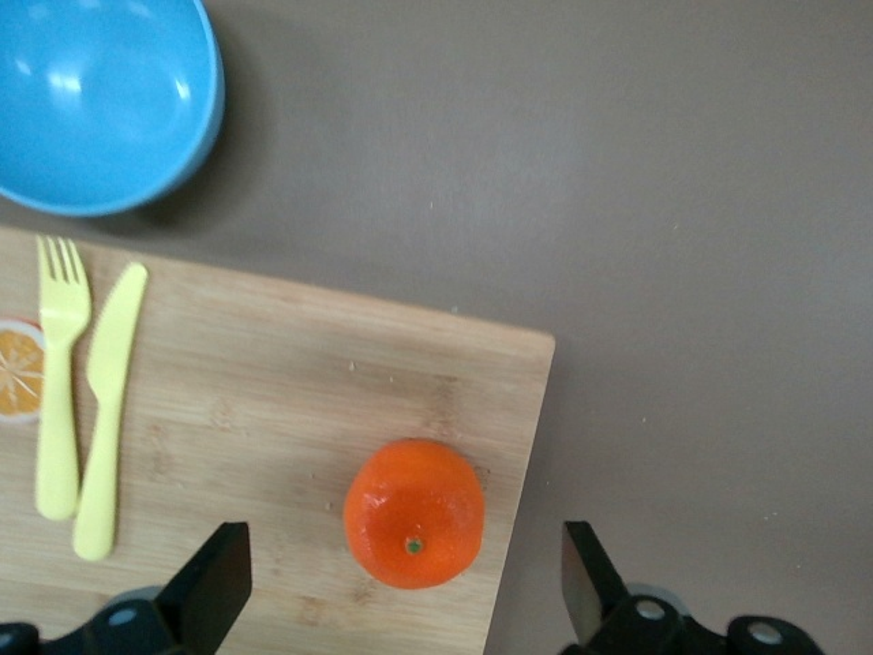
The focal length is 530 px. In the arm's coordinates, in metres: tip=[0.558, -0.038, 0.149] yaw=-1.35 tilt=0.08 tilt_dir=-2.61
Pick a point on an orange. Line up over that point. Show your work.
Orange: at (413, 512)
Going straight down, the gripper lands at: (417, 400)
Gap right in the image: about -0.002 m
Gap up in the image: about -0.040 m
Image right, in the arm's axes = (cos(yaw), sin(yaw)) = (cos(-1.35), sin(-1.35)) = (0.219, -0.976)
Image up, in the arm's axes = (-sin(yaw), cos(yaw)) = (0.976, 0.219)
Move = gap right * image right + gap up * image up = -0.002 * (0.219, -0.976) + (-0.040) * (0.976, 0.219) = (-0.039, -0.007) m
Goal = tip + move = (0.558, -0.038) + (-0.039, -0.007) = (0.519, -0.045) m
Length of the move = sqrt((-0.039)^2 + (-0.007)^2) = 0.040 m
Lined up already (within 0.02 m)? 0.040 >= 0.02, so no
